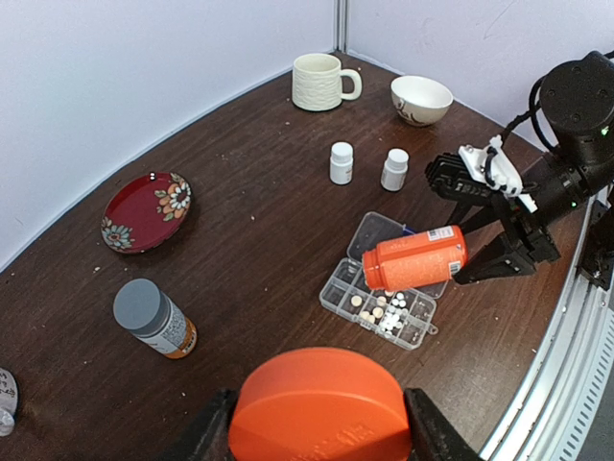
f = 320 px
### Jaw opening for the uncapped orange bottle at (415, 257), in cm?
5.0 cm.

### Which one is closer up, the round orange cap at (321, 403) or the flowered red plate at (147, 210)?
The round orange cap.

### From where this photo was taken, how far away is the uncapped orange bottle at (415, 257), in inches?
11.6 in.

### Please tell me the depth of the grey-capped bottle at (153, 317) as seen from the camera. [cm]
25.6 cm.

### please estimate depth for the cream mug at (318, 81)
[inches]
21.2 in.

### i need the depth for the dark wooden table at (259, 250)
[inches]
16.5 in.

